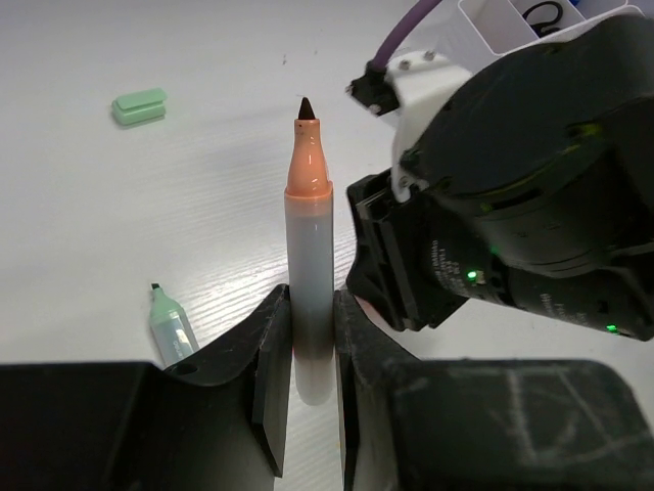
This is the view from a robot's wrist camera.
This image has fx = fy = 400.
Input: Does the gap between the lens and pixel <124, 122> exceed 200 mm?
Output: Yep
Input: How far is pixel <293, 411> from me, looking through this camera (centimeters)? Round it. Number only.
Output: 10
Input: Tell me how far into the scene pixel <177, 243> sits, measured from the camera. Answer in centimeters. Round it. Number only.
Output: 31
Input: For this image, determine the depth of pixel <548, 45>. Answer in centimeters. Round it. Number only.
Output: 11
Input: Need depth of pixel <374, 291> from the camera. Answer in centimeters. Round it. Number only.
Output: 28
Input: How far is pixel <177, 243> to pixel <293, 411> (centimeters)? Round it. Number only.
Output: 24
